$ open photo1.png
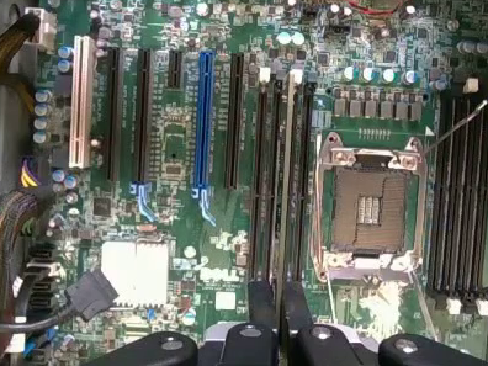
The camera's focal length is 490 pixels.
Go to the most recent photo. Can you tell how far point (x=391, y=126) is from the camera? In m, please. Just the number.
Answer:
0.330
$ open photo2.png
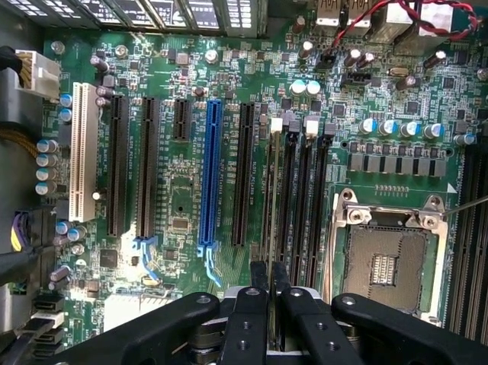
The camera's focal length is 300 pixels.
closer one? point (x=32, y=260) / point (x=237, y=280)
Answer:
point (x=32, y=260)
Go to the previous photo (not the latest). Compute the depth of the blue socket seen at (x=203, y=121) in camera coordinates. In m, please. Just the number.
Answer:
0.315
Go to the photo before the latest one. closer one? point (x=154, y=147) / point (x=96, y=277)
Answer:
point (x=96, y=277)
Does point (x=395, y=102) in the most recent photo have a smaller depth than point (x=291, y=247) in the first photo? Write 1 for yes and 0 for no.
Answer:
1
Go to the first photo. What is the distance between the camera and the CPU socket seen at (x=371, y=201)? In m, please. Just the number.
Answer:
0.333
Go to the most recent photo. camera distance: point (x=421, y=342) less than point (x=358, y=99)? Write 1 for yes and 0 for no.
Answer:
1
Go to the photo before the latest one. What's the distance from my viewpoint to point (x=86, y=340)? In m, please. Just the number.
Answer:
0.333
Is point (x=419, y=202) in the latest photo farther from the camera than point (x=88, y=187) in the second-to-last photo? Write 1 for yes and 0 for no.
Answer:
0
